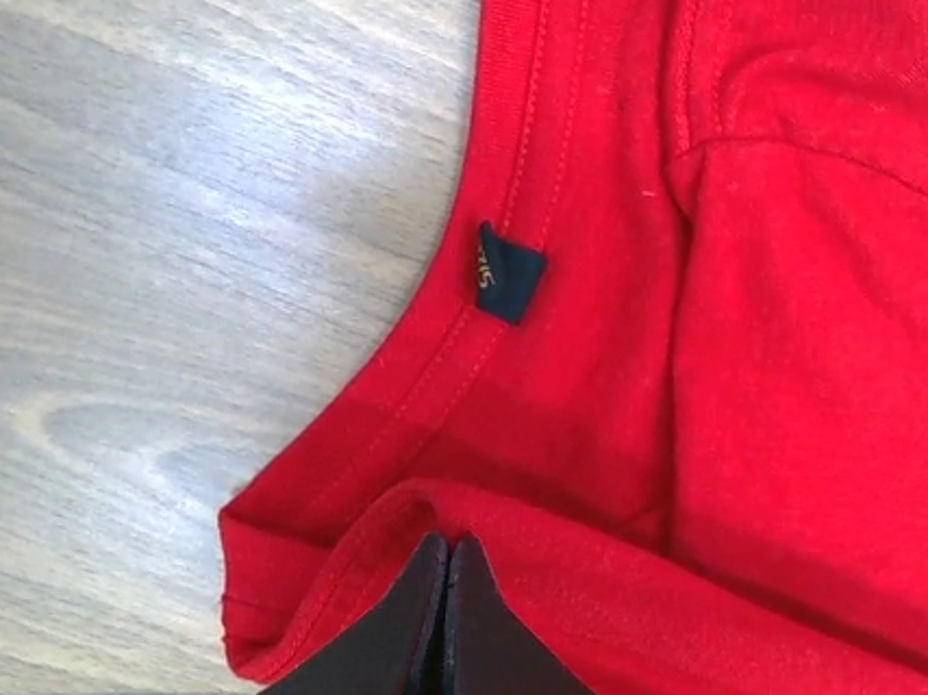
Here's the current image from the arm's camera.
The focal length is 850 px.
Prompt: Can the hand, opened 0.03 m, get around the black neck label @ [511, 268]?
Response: yes

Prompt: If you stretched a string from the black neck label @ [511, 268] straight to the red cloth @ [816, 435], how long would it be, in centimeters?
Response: about 8.4 cm

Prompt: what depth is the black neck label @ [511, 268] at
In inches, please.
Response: about 7.2 in

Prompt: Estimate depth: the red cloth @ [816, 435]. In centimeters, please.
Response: about 20.3 cm

